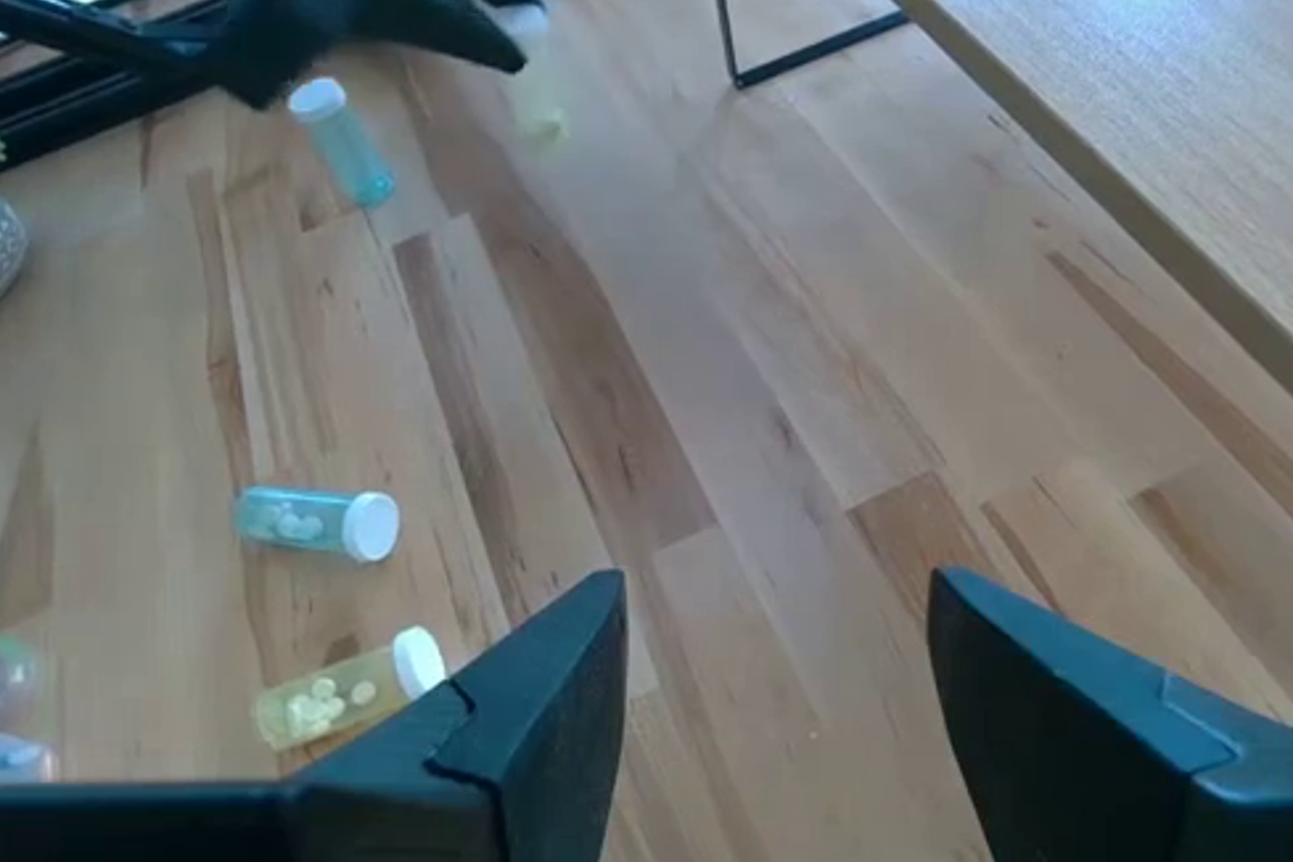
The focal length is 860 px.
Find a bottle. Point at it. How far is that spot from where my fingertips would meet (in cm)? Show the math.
Where the fingertips would meet: at (794, 601), depth ≈ 10.9 cm
Bottle: at (371, 683), depth ≈ 30.9 cm
Ahead = object depth − fingertip depth = 30.9 − 10.9 = 20.0 cm
Right of the fingertips ≈ -13.3 cm
Down from the fingertips ≈ 6.4 cm
Straight-line distance = √(ahead² + right² + down²) = √(20.0² + (-13.3)² + 6.4²) = 24.9 cm
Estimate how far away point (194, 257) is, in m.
0.47
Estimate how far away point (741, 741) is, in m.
0.29
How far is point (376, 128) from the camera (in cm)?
50.5
